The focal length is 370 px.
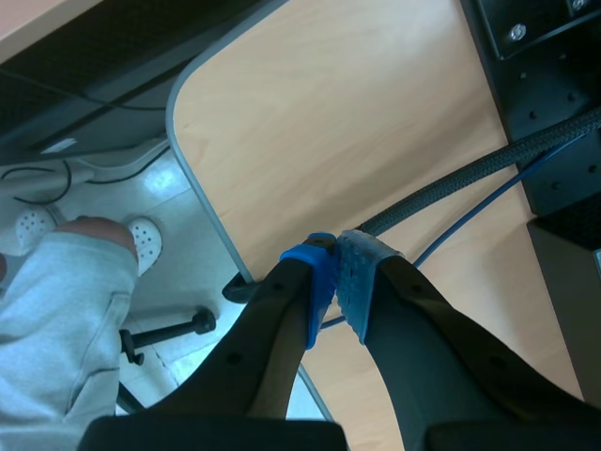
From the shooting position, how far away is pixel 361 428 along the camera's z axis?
1.178 feet

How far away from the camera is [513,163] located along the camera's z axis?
263 millimetres

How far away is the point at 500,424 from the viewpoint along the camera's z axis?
0.048 metres

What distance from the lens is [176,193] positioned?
1006mm

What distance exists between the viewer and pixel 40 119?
17.99 inches

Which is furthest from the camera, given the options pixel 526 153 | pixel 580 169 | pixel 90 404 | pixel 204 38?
pixel 90 404

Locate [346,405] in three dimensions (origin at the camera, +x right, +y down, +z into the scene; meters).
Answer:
(0.041, 0.165, 0.352)

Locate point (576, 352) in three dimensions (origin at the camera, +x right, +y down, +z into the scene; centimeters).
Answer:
(23.8, 10.4, 31.9)

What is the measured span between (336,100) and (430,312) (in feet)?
0.759

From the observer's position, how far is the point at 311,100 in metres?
0.279

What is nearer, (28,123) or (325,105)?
(325,105)

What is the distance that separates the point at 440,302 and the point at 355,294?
0.034m

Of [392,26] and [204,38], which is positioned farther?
[204,38]

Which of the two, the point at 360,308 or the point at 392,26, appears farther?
the point at 392,26

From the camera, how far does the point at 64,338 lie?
530mm

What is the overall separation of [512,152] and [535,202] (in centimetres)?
6.2

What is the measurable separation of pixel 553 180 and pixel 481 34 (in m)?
0.126

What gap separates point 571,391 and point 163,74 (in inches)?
23.29

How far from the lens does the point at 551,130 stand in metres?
0.251

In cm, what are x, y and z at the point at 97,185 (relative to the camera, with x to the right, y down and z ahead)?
(-56.2, -13.0, 100.0)

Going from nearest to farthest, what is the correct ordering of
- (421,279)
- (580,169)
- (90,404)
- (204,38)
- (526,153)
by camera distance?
(421,279), (526,153), (580,169), (204,38), (90,404)

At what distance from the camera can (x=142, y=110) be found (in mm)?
603
